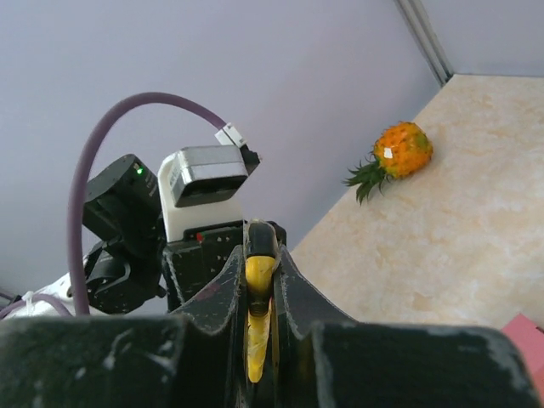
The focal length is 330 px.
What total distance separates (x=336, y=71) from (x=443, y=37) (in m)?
0.252

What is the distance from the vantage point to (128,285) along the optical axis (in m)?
0.296

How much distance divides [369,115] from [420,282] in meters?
0.432

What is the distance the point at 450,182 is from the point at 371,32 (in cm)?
37.1

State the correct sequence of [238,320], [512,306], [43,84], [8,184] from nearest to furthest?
[238,320] < [512,306] < [43,84] < [8,184]

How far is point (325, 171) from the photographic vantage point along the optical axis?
0.814 m

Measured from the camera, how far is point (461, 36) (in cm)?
69.1

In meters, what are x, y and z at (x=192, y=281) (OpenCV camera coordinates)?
(-0.051, 0.048, 0.212)

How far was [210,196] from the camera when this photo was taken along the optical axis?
222 millimetres

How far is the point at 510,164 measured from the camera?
1.790 ft

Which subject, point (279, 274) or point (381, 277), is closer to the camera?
point (279, 274)

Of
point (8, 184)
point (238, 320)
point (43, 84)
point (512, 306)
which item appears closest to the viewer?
point (238, 320)

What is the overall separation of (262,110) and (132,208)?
0.500 meters

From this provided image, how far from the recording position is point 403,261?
577 mm

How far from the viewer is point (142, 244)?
28.4cm

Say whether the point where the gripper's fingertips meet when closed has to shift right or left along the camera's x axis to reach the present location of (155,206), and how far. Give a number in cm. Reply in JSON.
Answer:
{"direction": "left", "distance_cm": 9.1}

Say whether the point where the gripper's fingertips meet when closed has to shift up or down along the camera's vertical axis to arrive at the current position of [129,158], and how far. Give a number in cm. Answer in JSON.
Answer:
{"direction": "up", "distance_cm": 5.9}

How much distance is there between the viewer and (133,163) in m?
0.262

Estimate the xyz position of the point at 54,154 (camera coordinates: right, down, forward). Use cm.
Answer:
(-40.3, -9.8, 61.2)

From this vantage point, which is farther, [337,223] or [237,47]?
[337,223]

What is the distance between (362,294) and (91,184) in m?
0.479

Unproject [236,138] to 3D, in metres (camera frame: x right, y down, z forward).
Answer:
(-0.023, -0.045, 0.219)

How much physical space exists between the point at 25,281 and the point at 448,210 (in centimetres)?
83.8

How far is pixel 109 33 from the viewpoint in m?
0.570

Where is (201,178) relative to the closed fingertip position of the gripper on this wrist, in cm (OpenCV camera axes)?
(-3.7, -3.7, 4.7)

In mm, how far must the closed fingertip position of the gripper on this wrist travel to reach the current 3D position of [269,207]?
654

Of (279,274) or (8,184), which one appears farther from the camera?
(8,184)
